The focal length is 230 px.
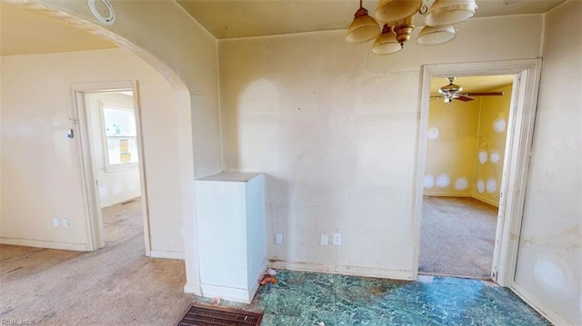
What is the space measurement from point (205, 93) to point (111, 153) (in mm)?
4093

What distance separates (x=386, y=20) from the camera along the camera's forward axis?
1.01 metres

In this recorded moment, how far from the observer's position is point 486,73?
6.65 feet

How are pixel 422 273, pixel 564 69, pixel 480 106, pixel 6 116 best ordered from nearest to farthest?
pixel 564 69 < pixel 422 273 < pixel 6 116 < pixel 480 106

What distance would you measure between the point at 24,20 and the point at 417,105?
3.45 meters

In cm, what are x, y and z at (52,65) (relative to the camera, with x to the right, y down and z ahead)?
(-282, -115, 269)

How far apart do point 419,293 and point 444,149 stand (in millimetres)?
4461

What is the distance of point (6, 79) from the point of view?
280 centimetres

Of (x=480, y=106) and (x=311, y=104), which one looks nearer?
(x=311, y=104)

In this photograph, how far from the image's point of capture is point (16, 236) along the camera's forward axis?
3070 millimetres

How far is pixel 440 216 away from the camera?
4090 millimetres

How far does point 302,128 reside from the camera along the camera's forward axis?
230cm

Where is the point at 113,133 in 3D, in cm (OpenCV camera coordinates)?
(-384, -65, 491)

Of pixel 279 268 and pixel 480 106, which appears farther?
pixel 480 106

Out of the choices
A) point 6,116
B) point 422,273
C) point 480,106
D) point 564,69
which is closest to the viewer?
point 564,69

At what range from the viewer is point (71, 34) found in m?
2.17

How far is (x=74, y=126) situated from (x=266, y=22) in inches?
104

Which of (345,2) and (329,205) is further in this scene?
(329,205)

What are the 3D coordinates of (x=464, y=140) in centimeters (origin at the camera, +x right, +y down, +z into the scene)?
(409, -54, 537)

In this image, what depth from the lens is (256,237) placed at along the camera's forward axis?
223 cm

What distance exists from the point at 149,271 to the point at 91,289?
1.56 feet

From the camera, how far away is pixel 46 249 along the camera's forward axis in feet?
9.73

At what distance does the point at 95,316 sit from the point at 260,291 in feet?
4.39
